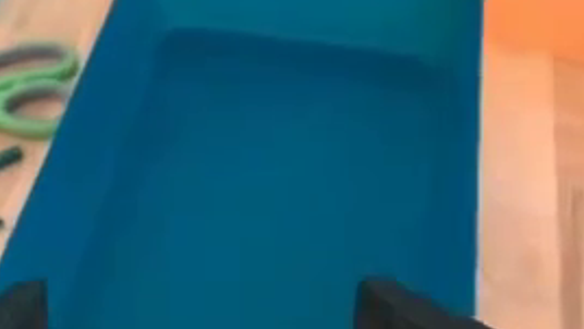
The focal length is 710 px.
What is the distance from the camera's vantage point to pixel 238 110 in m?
0.41

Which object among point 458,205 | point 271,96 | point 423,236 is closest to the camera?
point 458,205

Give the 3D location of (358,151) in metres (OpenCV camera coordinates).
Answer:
(0.034, -0.007, 0.402)

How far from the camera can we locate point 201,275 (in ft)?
1.15

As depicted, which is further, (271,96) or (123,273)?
(271,96)

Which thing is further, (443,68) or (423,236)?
(443,68)

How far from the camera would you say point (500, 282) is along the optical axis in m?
0.36

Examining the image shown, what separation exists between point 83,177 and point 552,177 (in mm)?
244

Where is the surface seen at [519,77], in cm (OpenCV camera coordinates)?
(12.7, -5.0, 44.4)

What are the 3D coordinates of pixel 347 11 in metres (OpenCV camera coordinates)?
(0.029, -0.088, 0.429)

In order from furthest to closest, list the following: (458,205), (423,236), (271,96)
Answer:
(271,96)
(423,236)
(458,205)

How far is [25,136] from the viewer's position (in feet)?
1.28

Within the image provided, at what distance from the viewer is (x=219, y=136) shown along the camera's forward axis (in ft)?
1.32

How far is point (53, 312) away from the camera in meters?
0.33

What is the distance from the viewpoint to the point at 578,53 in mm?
449

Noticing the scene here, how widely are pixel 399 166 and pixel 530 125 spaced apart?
80 mm

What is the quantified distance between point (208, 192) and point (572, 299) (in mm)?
181

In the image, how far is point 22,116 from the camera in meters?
0.40

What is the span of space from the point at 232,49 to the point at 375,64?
0.282ft

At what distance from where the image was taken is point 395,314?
97 mm

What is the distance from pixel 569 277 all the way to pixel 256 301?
15.0 cm

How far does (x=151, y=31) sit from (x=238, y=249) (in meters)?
0.15

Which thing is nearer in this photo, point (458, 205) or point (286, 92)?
point (458, 205)
